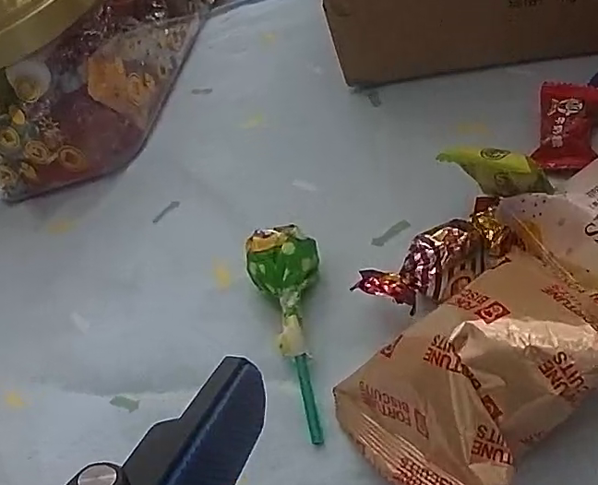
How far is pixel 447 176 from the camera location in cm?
21.6

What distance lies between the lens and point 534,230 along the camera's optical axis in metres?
0.159

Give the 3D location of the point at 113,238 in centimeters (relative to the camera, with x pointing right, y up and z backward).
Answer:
(-9.0, 0.1, -26.2)

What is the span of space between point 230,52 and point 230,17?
58 millimetres

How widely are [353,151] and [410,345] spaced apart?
128 millimetres

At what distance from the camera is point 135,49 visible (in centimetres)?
30.6

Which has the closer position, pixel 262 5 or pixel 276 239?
pixel 276 239

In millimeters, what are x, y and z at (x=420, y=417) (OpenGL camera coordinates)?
(27, -41, -127)

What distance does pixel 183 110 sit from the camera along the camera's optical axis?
12.58 inches

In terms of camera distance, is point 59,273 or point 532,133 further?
point 59,273

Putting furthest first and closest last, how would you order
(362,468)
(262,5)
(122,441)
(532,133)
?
(262,5), (532,133), (122,441), (362,468)

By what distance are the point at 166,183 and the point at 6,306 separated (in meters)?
0.105

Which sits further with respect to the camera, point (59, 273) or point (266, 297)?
point (59, 273)

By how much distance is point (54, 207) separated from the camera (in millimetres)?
299

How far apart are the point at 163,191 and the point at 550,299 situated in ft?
0.646

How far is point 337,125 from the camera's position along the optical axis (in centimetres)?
26.0

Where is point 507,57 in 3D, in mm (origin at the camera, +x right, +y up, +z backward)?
(96, 89, -246)

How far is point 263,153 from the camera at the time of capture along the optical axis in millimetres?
264

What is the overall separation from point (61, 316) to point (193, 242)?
0.235 feet

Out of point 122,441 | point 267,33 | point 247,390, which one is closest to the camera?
point 247,390

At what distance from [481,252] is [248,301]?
87 millimetres

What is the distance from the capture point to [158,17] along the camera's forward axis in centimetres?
33.6

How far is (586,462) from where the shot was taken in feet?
0.423
